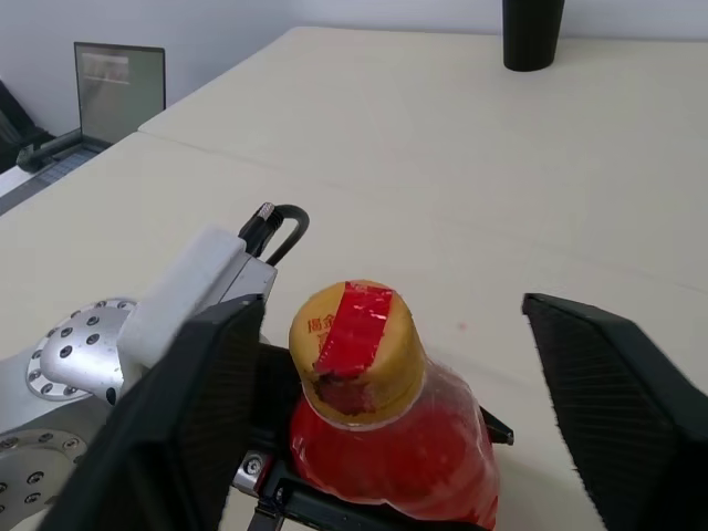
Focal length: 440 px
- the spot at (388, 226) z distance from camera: 40.1cm
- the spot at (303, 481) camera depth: 14.3cm
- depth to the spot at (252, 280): 13.5cm
